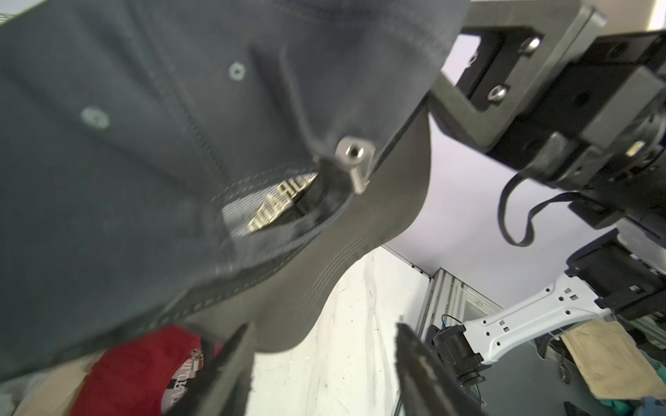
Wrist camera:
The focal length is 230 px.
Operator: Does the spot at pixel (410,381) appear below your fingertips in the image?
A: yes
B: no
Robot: A: yes
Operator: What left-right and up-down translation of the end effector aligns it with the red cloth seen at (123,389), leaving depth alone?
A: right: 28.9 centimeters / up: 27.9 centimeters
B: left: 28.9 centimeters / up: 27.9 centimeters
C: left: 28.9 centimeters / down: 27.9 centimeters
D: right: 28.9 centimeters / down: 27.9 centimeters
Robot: C: left: 28.9 centimeters / down: 27.9 centimeters
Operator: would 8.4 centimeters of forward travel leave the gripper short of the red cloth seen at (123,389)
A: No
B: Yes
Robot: B: Yes
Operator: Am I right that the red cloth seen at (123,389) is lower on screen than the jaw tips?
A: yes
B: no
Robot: A: yes
